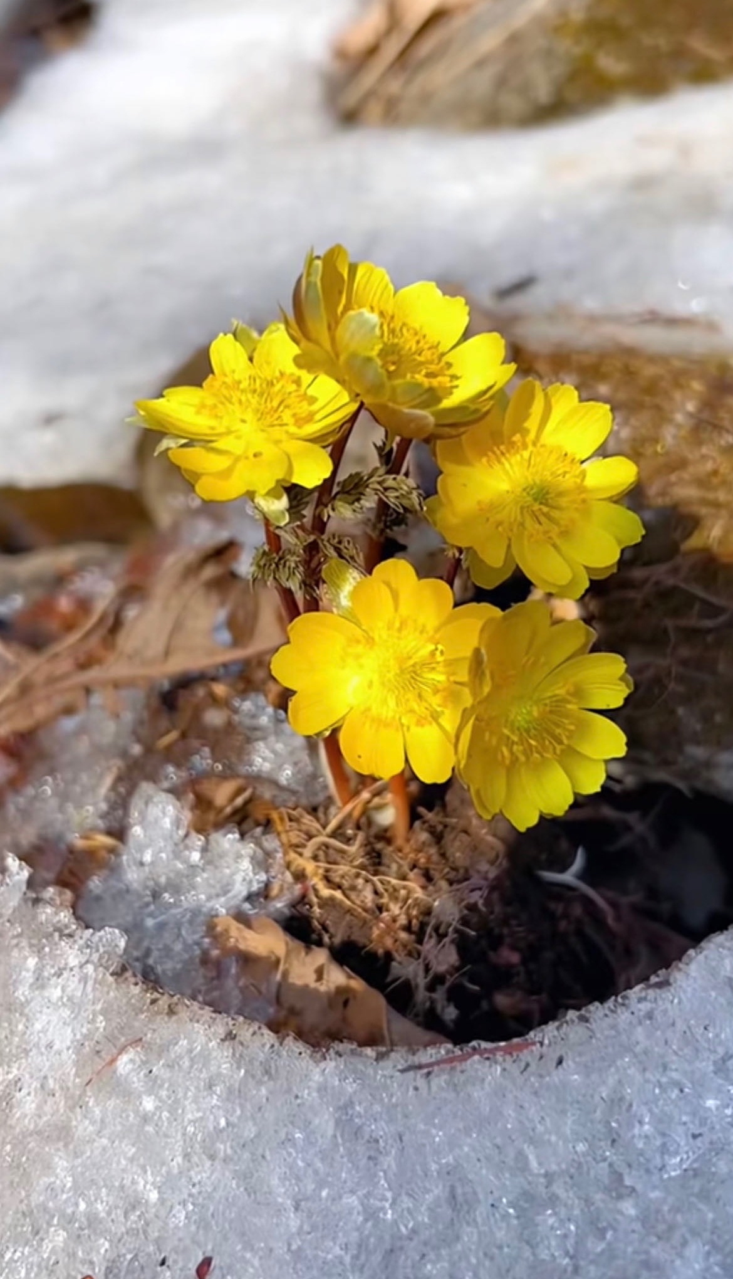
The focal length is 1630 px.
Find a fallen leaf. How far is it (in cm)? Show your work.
Location: (308, 990)
Opposite edges: (208, 931), (446, 1041)
Apparent size = √((446 − 208)² + (1041 − 931)²) = 262 px
Real size ≈ 4.2 cm
Depth = focal length × real size / apparent size = 1630 × 4.2 / 262 = 26.1 cm
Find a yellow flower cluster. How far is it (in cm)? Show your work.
Location: (479, 510)
Opposite edges: (295, 285), (566, 807)
Apparent size = √((566 − 295)² + (807 − 285)²) = 588 px
Real size ≈ 8.5 cm
Depth = focal length × real size / apparent size = 1630 × 8.5 / 588 = 23.6 cm
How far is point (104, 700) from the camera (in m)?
0.318
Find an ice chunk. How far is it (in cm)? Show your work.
Location: (176, 893)
Opposite edges: (153, 980), (184, 809)
Apparent size = √((184 − 153)² + (980 − 809)²) = 174 px
Real size ≈ 3.0 cm
Depth = focal length × real size / apparent size = 1630 × 3.0 / 174 = 28.1 cm
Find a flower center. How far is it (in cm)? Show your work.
Location: (258, 404)
Opposite edges: (202, 399), (312, 410)
Apparent size = √((312 − 202)² + (410 − 399)²) = 111 px
Real size ≈ 1.6 cm
Depth = focal length × real size / apparent size = 1630 × 1.6 / 111 = 23.5 cm
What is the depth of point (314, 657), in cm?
23.5
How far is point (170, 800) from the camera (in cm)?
29.4
